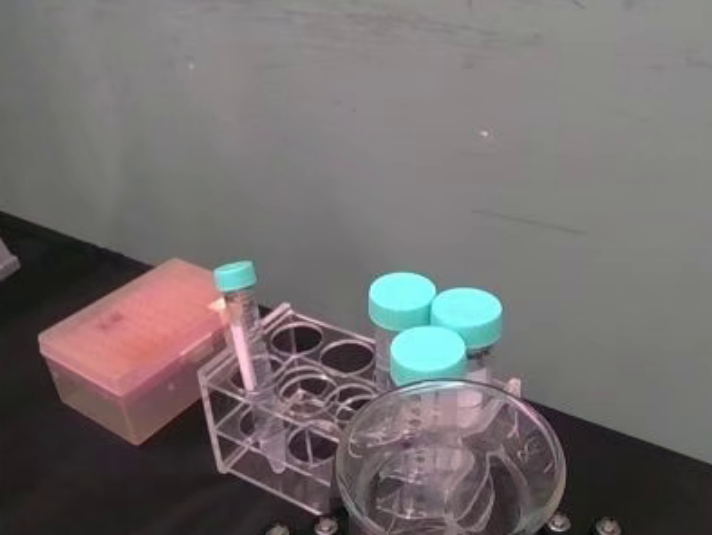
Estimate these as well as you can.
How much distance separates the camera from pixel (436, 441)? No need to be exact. 15 centimetres
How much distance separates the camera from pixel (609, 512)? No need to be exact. 38 centimetres
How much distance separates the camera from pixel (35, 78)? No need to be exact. 108 centimetres
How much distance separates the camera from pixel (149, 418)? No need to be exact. 45 centimetres
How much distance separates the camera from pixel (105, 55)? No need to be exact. 96 centimetres
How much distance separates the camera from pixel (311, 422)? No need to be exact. 38 centimetres
